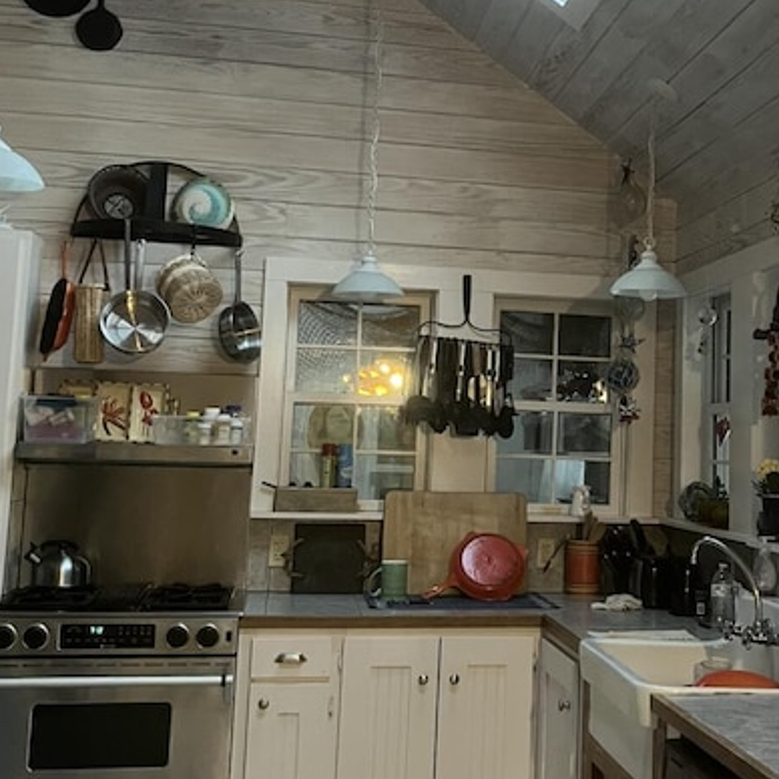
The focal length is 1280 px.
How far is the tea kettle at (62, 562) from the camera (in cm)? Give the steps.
Endpoints: (26, 564), (90, 564)
Physical span ≈ 21.9 cm
Apparent span = 90 - 26 = 64 px
Depth = focal length * physical span / apparent span = 1280 * 21.9 / 64 = 438.0 cm
